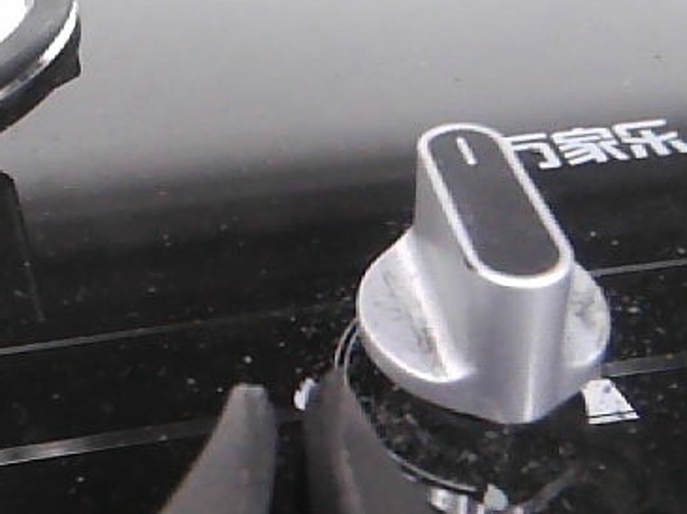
The surface at (622, 334) — depth (cm)? Roughly is fine.
Answer: 18 centimetres.
is the camera less than 10 centimetres away from the surface at (488, 505)
Answer yes or no.
Answer: No.
Can you tell me which is farther away, the surface at (268, 424) or the surface at (422, 181)?
Answer: The surface at (422, 181).
Find the depth of the surface at (89, 456). Report lengths in cm. Roughly is fine.
Answer: 16 centimetres.
How far off is the surface at (47, 418) from whoever took this picture (cm)? Roughly is fine.
Answer: 16 centimetres.
Range to the surface at (332, 328) (cm)? Roughly is fine.
Answer: 18 centimetres.
